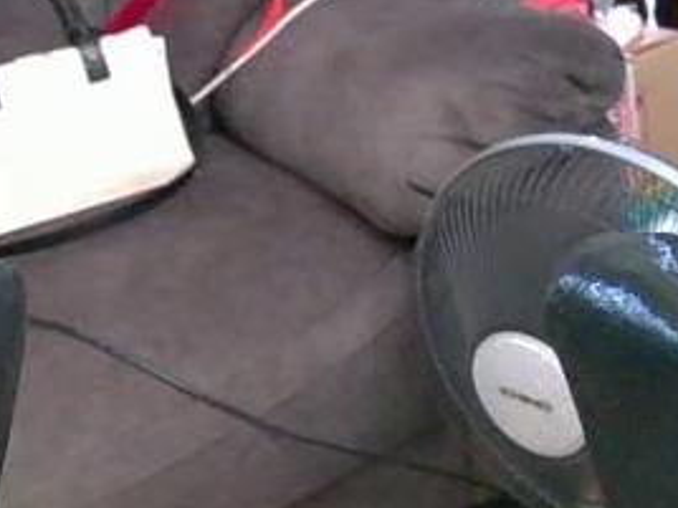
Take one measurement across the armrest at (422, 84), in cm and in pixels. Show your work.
Actual size ≈ 30.3 cm
Endpoints: (286, 165), (546, 12)
Apparent size = √((546 - 286)² + (165 - 12)²) = 302 px
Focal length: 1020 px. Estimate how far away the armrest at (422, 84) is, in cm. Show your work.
Distance from the camera = focal length · actual size / apparent size = 1020 · 30.3 / 302 = 102.3 cm
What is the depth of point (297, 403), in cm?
91.4
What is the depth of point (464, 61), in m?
0.95
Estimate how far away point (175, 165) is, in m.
1.16
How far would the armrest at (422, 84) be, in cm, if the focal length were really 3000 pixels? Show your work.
Distance from the camera = focal length · actual size / apparent size = 3000 · 30.3 / 302 = 301.0 cm
